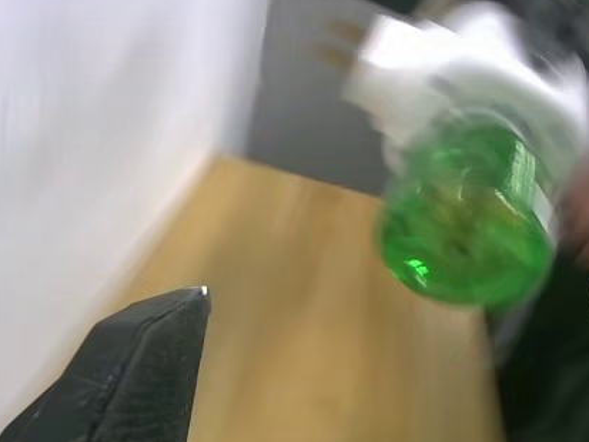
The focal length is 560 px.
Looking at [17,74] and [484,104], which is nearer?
[484,104]

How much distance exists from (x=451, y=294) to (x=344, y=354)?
27.5 cm

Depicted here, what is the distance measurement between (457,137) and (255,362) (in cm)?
28.7

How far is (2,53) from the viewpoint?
28.1cm

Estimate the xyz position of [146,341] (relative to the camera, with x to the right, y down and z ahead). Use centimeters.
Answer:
(-1.9, 1.6, 7.6)

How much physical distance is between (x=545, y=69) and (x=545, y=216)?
4.8 cm

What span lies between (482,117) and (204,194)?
454 mm

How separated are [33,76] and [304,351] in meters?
0.24

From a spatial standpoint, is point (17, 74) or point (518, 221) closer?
point (518, 221)

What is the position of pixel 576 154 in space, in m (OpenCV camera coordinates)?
(0.078, -0.019, 0.150)

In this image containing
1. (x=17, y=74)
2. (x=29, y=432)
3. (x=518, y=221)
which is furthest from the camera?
(x=17, y=74)

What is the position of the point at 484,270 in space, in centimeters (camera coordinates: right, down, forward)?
(4.9, 1.3, 14.2)

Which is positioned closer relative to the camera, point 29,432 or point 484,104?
point 29,432

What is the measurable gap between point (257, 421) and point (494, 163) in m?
0.27

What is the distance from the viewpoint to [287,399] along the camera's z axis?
0.37m

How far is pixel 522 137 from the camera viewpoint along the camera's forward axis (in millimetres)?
146

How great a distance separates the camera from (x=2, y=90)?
0.29 m

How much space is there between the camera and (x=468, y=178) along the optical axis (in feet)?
0.44

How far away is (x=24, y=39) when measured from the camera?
0.30 metres

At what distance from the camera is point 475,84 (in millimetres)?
148

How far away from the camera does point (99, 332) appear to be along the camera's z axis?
0.08 meters

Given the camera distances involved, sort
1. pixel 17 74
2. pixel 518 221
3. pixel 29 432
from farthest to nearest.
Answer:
pixel 17 74
pixel 518 221
pixel 29 432

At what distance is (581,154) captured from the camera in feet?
0.49
